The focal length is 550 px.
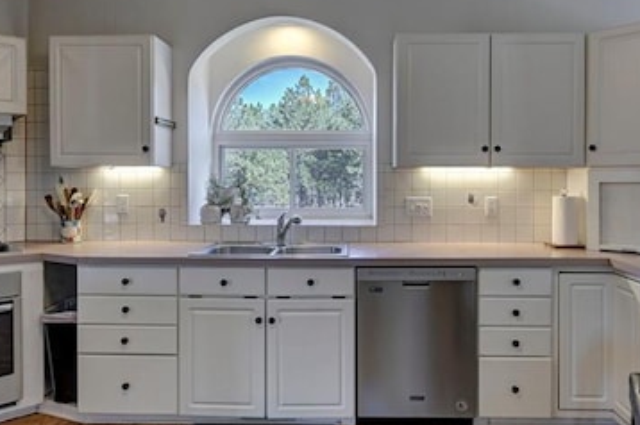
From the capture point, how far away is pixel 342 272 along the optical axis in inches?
108

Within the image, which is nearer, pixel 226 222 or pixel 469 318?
pixel 469 318

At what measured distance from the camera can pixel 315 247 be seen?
3148 millimetres

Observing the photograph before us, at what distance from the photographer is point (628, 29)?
276 centimetres

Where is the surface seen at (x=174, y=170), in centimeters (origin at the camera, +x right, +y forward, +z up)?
(-90, 337, 27)

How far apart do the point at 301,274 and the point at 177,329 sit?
68 cm

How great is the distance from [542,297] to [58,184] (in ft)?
9.38

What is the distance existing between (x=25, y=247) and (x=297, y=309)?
1600 millimetres

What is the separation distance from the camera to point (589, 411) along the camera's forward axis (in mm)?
2769

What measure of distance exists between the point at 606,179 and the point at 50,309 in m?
3.09

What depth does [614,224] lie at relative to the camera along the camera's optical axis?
2.97m

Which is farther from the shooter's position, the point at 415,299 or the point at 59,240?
the point at 59,240

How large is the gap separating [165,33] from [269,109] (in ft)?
2.71

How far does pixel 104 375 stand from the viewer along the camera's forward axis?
2.80m

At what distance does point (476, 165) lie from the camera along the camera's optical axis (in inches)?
118

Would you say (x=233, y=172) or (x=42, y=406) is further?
(x=233, y=172)

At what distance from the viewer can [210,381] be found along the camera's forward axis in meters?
2.78

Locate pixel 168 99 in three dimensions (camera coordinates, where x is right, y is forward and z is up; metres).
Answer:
(-0.91, 3.25, 0.69)

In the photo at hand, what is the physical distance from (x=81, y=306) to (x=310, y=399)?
4.09ft

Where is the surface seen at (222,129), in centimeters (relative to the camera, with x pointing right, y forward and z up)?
(-66, 369, 57)

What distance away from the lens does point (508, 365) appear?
2.76 meters
